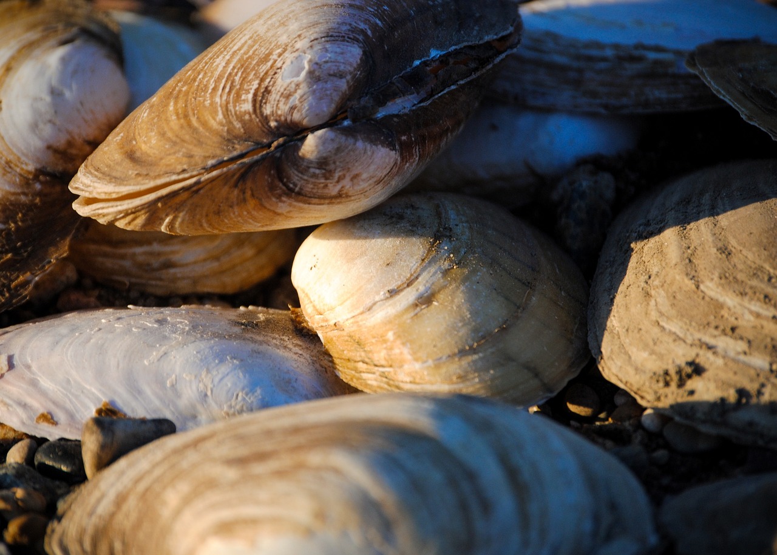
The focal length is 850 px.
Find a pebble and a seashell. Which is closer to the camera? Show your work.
Pebble: at (117, 438), depth ≈ 13.0 cm
Seashell: at (363, 487), depth ≈ 10.1 cm
Depths: 10.1 < 13.0
Answer: seashell
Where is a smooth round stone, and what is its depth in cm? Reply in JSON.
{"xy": [61, 461], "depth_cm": 13.6}
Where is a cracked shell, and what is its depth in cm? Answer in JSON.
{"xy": [445, 301], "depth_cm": 13.8}
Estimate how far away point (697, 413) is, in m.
0.12
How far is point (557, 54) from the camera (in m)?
0.18
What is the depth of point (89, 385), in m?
0.14
